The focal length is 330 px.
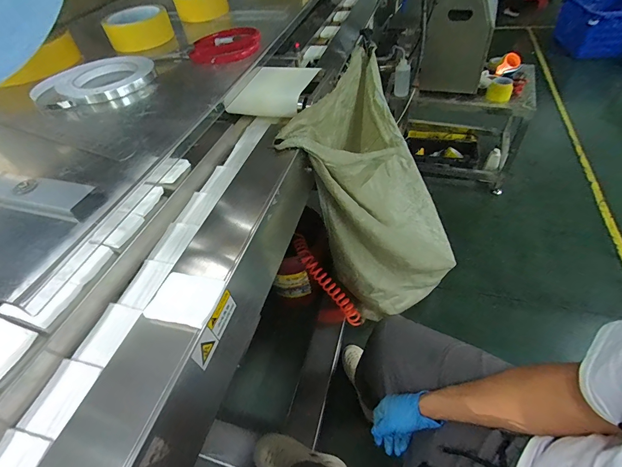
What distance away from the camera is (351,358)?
3.986 ft

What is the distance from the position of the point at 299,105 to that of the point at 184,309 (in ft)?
1.853

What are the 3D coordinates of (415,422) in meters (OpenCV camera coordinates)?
(0.186, 0.338, 0.592)

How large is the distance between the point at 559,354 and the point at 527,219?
2.354 ft

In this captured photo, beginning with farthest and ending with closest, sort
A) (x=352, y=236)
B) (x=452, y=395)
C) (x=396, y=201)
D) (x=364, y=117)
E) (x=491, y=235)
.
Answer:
(x=491, y=235)
(x=396, y=201)
(x=364, y=117)
(x=352, y=236)
(x=452, y=395)

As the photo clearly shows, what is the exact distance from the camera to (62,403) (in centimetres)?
43.4

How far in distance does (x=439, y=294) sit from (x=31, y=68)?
144.5 centimetres

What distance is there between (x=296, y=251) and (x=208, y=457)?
68.0 centimetres

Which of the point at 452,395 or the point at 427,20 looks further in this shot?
the point at 427,20

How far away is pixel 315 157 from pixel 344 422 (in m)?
0.965

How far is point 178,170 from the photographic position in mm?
662

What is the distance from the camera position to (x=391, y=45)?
88.13 inches

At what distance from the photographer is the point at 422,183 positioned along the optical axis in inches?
50.85

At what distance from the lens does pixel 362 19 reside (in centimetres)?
144.2

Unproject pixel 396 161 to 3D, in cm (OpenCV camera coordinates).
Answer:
(33.1, -27.9, 128.1)

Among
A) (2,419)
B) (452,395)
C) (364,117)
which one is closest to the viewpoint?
(2,419)

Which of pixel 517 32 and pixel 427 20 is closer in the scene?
pixel 427 20

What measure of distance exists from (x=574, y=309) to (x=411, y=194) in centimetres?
77.1

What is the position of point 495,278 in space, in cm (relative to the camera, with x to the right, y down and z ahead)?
(76.5, 18.6, 137.1)

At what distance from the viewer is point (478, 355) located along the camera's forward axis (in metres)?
0.646

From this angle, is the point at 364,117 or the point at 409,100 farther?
the point at 409,100

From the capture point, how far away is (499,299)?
1.335 m

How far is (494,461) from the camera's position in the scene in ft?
1.550
